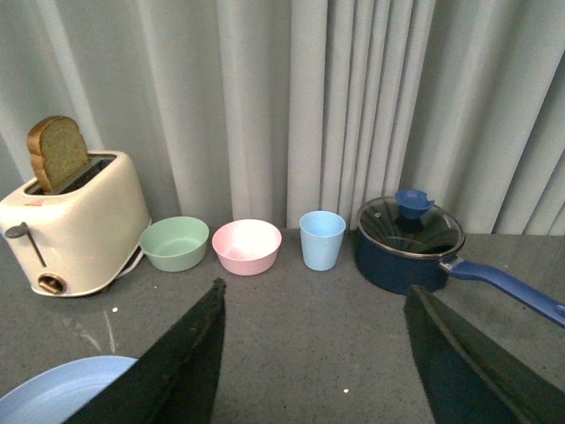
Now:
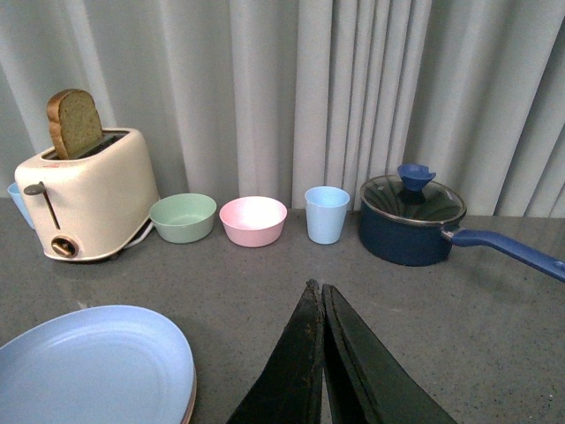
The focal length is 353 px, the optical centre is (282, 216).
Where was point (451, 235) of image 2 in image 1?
[449, 267]
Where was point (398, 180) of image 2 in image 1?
[395, 205]
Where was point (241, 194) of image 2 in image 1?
[234, 215]
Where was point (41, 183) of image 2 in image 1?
[23, 224]
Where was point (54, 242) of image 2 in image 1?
[40, 280]
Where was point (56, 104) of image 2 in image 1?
[36, 136]
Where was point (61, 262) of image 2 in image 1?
[49, 297]
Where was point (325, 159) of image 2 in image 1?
[320, 180]
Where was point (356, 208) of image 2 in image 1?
[352, 227]
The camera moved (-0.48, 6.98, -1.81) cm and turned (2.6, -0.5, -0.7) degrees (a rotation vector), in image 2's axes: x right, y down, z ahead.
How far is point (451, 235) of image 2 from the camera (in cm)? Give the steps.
Match in image 1: (449, 267)
Lens distortion: small
Without the rotation = (449, 267) rotated by (-2.6, 0.5, 0.7) degrees = (453, 286)
Shift in y = 286 − 235 = 51 px
Pixels from centre = 286 − 216 = 70 px
Depth = (focal length × move down − pixels from centre × move ahead) ÷ shift = (353 × 6.98 − 70 × (-1.81)) ÷ 51 = (2463.94 − (-126.7)) ÷ 51 = 2590.64 ÷ 51 = 50.8 cm
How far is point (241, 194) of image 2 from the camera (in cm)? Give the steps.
Match in image 1: (234, 215)
Lens distortion: small
Without the rotation = (234, 215) rotated by (-2.6, 0.5, 0.7) degrees = (237, 230)
Shift in y = 230 − 194 = 36 px
Pixels from centre = 230 − 216 = 14 px
Depth = (focal length × move down − pixels from centre × move ahead) ÷ shift = (353 × 6.98 − 14 × (-1.81)) ÷ 36 = (2463.94 − (-25.34)) ÷ 36 = 2489.28 ÷ 36 = 69.1 cm
